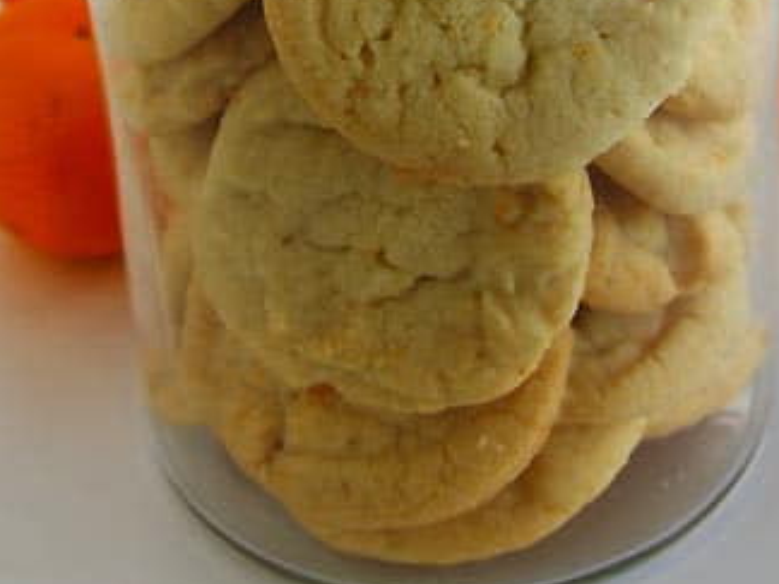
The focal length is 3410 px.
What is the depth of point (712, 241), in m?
0.641
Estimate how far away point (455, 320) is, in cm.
61.2
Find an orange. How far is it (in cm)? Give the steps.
Position in the image: (34, 126)
Endpoints: (10, 3), (58, 255)
Apparent span = sqrt((58 - 10)**2 + (255 - 3)**2) = 257 px
Real span ~ 5.4 cm
Depth = focal length * real span / apparent span = 3410 * 5.4 / 257 = 71.6 cm
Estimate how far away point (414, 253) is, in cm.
61.1
